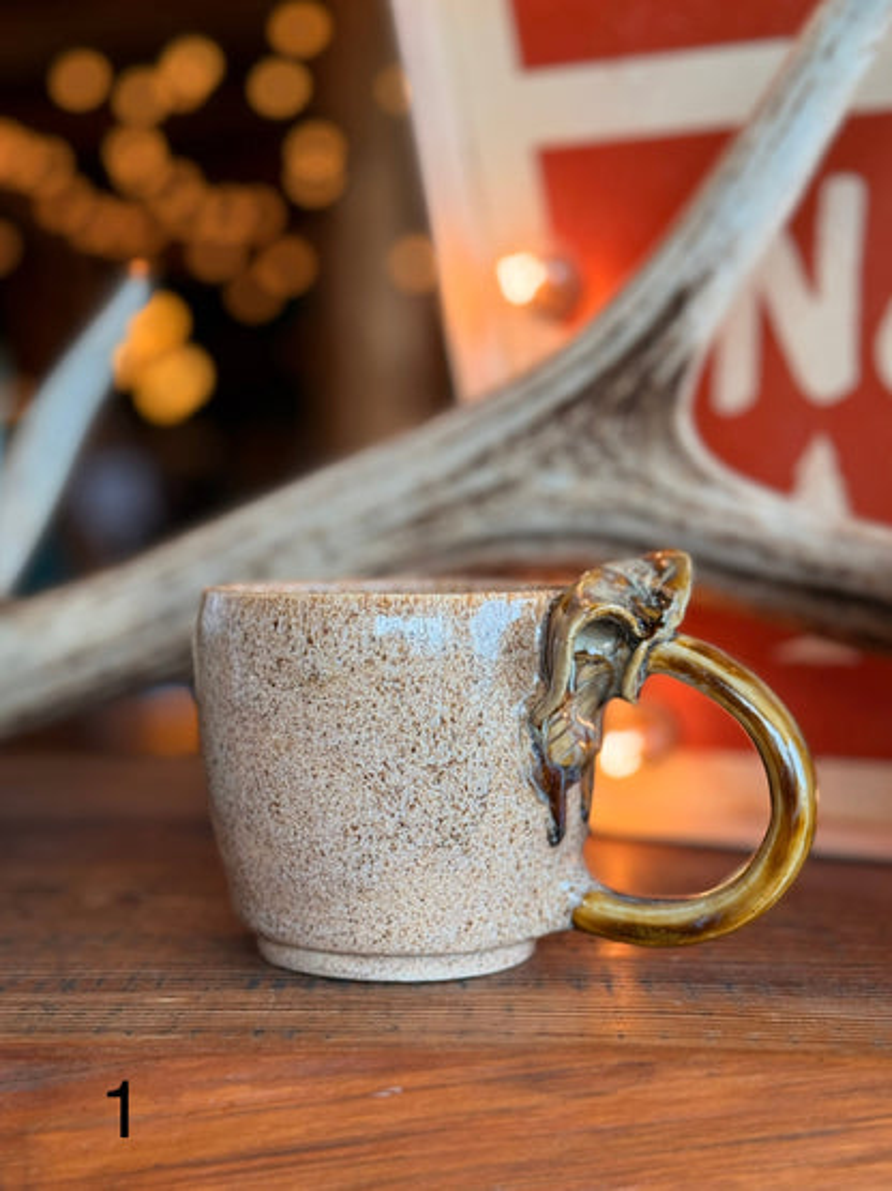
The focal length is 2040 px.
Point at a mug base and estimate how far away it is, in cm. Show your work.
Pixel: (393, 962)
Opposite edges: (260, 953), (528, 958)
Size in pixels = sqrt((528 - 260)^2 + (958 - 953)^2) = 268 px
True size ≈ 5.7 cm
Depth = focal length * true size / size in pixels = 2040 * 5.7 / 268 = 43.4 cm
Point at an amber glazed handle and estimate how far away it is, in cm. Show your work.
Pixel: (775, 842)
Opposite edges: (687, 943), (762, 683)
Size in pixels = sqrt((762 - 687)^2 + (943 - 683)^2) = 271 px
True size ≈ 5.6 cm
Depth = focal length * true size / size in pixels = 2040 * 5.6 / 271 = 42.2 cm
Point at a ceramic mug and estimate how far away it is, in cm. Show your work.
Pixel: (453, 767)
Opposite edges: (209, 767), (809, 762)
Size in pixels = sqrt((809 - 209)^2 + (767 - 762)^2) = 600 px
True size ≈ 12.5 cm
Depth = focal length * true size / size in pixels = 2040 * 12.5 / 600 = 42.5 cm
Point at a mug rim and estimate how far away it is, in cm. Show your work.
Pixel: (387, 589)
Opposite edges: (202, 593), (558, 584)
Size in pixels = sqrt((558 - 202)^2 + (593 - 584)^2) = 356 px
True size ≈ 8.7 cm
Depth = focal length * true size / size in pixels = 2040 * 8.7 / 356 = 49.9 cm
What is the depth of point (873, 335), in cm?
58.1
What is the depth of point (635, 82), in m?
0.603
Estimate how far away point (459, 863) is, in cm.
42.7
